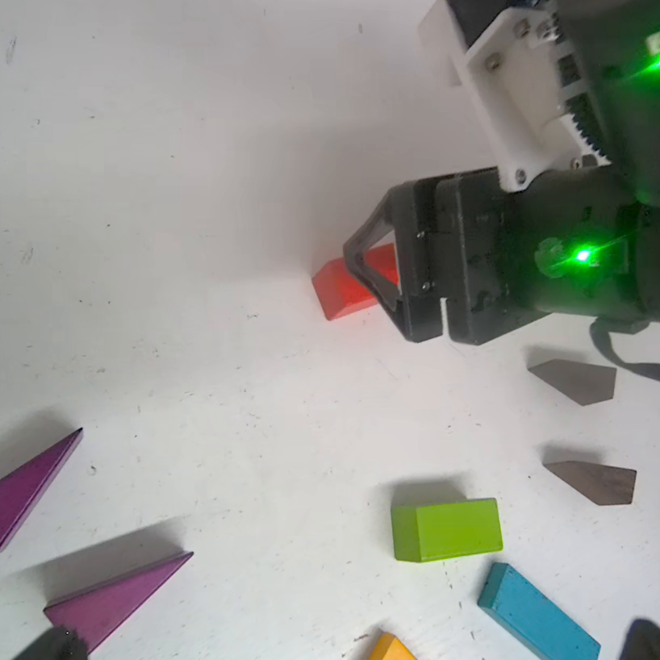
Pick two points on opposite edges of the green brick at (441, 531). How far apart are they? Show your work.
Physical size ≈ 6.7 cm
Opposite edges: (393, 536), (500, 526)
Size in the image = √((500 − 393)² + (536 − 526)²) = 107 px
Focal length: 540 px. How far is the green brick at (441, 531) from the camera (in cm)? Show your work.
Distance from the camera = focal length × physical size ÷ size in the image = 540 × 6.7 ÷ 107 = 33.8 cm
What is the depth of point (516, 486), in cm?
38.7
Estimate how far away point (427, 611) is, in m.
0.33
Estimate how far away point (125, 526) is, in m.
0.27
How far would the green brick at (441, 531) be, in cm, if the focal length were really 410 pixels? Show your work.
Distance from the camera = focal length × physical size ÷ size in the image = 410 × 6.7 ÷ 107 = 25.7 cm
